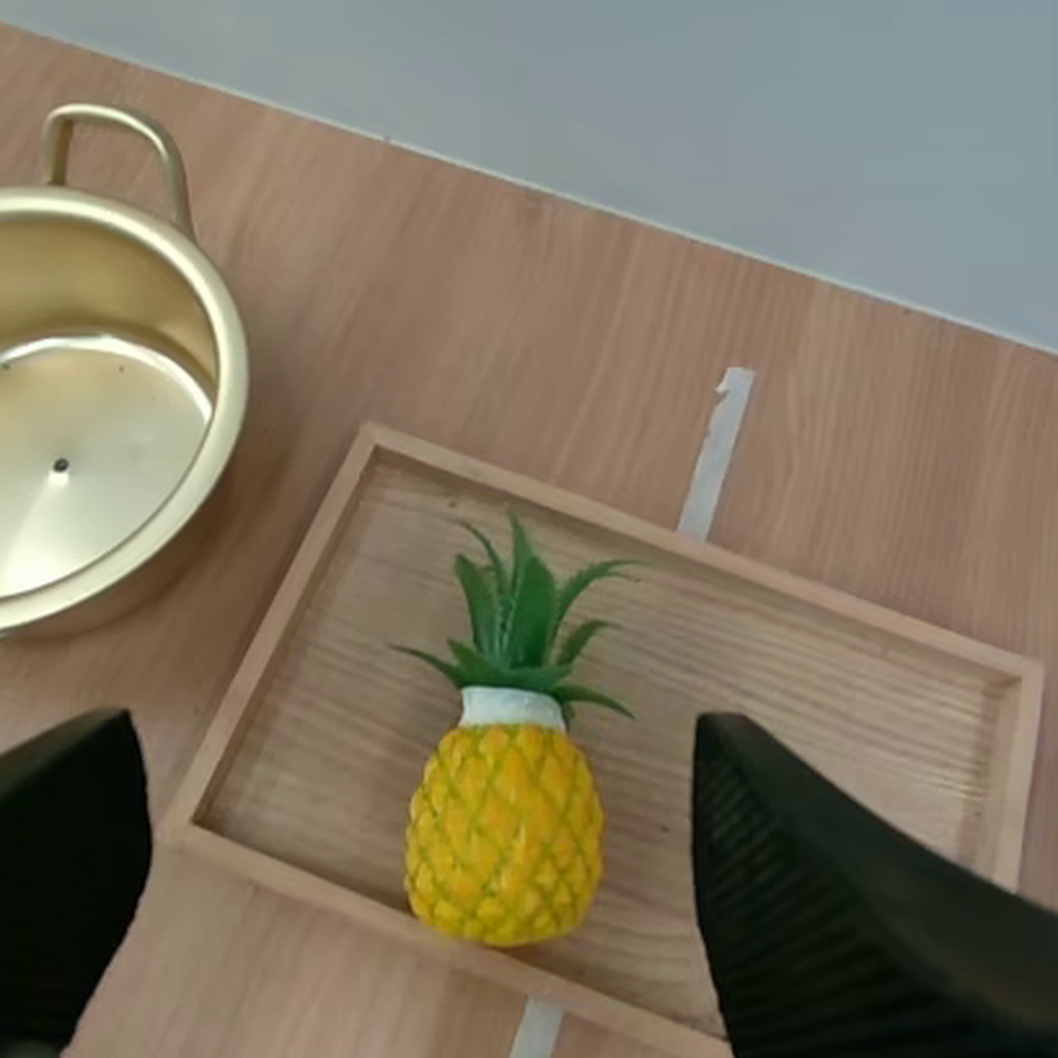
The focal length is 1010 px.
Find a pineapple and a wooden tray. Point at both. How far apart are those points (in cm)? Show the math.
Pineapple: pixel (505, 808), depth: about 28.0 cm
Wooden tray: pixel (914, 715), depth: about 35.6 cm
Gap in the image plane: about 14.4 cm
Depth gap = 35.6 - 28.0 = 7.6 cm
Straight-line distance = sqrt(gap in the image plane^2 + depth gap^2) = sqrt(14.4^2 + 7.6^2) = 16.3 cm
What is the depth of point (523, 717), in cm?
30.0
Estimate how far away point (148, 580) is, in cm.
34.8
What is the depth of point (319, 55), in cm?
43.2
